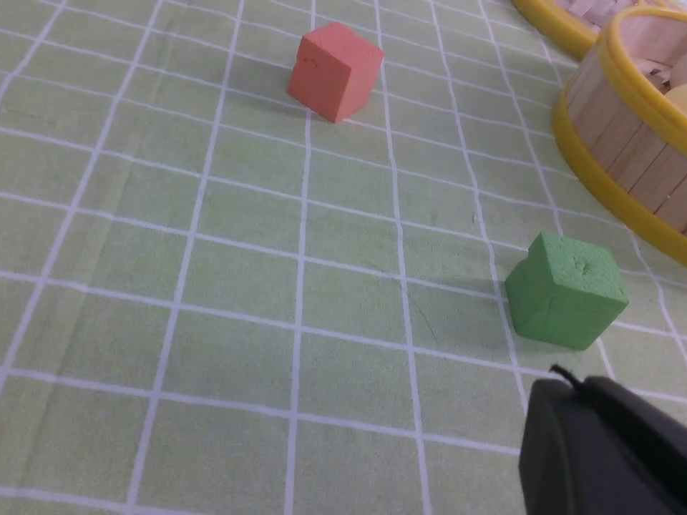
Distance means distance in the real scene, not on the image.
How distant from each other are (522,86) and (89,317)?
362mm

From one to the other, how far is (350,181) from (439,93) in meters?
0.14

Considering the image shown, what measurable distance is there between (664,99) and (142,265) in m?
0.29

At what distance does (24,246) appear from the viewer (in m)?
0.23

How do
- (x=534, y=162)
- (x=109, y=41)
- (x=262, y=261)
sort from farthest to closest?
1. (x=534, y=162)
2. (x=109, y=41)
3. (x=262, y=261)

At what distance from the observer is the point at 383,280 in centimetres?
28.3

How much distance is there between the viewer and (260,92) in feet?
1.17

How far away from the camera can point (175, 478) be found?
0.19 meters

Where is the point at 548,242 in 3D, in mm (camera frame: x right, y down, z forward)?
(89, -6, 285)

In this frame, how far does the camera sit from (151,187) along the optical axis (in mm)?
275

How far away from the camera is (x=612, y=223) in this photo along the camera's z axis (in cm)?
37.8

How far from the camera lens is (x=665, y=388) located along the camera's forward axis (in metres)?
0.29

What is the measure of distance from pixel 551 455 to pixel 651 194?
1.009 feet

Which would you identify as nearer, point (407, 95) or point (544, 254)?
point (544, 254)

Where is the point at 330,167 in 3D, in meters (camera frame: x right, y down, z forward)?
(-0.007, -0.046, 0.328)

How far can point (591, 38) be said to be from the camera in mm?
512

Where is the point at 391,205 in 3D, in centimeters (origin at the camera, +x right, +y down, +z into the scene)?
(2.4, -2.6, 32.2)

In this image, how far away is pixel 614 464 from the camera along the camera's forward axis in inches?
3.56

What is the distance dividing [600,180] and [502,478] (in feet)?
0.72

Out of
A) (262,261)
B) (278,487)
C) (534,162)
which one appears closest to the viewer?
(278,487)

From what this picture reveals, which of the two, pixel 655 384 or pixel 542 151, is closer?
pixel 655 384

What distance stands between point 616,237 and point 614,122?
66 millimetres
